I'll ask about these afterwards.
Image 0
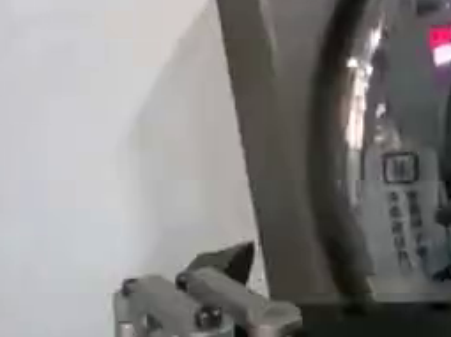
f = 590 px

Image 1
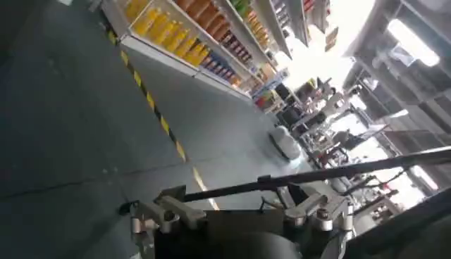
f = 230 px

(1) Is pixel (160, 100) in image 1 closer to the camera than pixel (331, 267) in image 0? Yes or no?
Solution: No.
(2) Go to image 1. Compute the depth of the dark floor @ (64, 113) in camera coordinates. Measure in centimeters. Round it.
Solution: Approximately 82 centimetres.
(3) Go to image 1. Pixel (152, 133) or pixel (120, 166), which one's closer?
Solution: Pixel (120, 166).
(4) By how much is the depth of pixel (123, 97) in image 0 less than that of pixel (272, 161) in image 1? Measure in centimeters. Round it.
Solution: 181 centimetres.
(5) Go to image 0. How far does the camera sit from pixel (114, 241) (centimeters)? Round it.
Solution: Approximately 118 centimetres.
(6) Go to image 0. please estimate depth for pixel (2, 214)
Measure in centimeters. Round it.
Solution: Approximately 122 centimetres.
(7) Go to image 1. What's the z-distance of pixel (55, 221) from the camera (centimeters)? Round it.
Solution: Approximately 57 centimetres.
